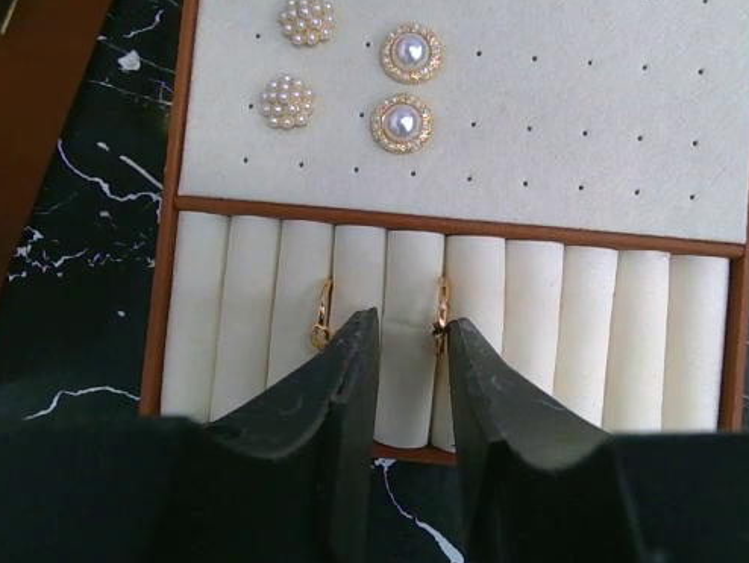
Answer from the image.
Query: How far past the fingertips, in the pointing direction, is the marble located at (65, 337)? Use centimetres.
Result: around 1.2 centimeters
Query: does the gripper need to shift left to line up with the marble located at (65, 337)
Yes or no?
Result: yes
